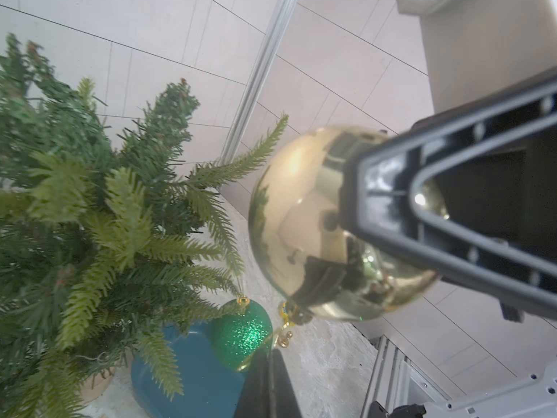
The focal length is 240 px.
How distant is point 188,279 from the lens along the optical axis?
22.6cm

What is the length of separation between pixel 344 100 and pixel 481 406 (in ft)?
2.002

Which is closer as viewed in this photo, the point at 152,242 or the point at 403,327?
the point at 152,242

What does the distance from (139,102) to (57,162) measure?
0.497 m

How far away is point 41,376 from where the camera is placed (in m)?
0.172

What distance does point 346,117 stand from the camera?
2.125 feet

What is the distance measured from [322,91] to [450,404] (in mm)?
658

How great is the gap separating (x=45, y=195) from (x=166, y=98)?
0.315 feet

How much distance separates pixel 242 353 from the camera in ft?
0.655

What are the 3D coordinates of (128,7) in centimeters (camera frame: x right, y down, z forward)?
(-25.8, -32.4, 41.8)

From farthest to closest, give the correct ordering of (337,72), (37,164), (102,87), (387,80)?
(337,72) > (387,80) > (102,87) > (37,164)

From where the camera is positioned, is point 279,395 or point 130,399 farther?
point 130,399

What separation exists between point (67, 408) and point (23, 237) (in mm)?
122

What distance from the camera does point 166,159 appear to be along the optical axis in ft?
0.527

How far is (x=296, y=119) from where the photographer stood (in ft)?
2.343

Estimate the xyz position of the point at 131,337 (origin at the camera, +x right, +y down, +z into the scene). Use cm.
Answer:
(-12.1, 9.8, 19.0)

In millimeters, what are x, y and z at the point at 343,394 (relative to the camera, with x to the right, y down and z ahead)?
(137, 366, 503)

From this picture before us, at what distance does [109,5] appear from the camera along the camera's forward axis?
1.308ft

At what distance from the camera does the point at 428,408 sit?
1.248 ft

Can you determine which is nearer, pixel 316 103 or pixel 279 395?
pixel 279 395

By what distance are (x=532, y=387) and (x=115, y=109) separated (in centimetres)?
80.0

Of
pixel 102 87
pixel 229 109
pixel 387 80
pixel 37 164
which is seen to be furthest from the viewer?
pixel 229 109

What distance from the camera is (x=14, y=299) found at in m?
0.159
